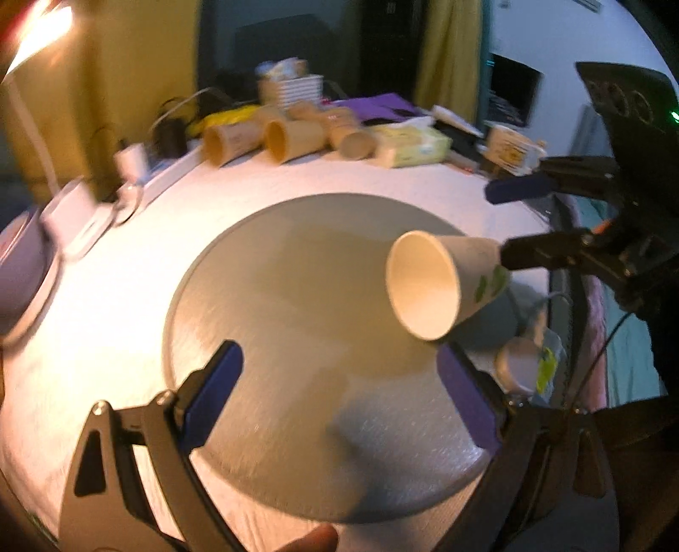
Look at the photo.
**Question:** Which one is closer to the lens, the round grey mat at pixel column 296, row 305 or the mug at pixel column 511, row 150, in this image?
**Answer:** round grey mat

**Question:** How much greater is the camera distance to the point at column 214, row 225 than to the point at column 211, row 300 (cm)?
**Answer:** 6.9

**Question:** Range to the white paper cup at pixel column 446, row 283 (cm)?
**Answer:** 14.7

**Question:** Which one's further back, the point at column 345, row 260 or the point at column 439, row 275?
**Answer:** point at column 345, row 260

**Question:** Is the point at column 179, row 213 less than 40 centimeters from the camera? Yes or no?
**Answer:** Yes.

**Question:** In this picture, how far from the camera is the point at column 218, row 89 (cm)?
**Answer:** 40.2

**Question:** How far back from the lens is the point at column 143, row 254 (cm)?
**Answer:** 23.1

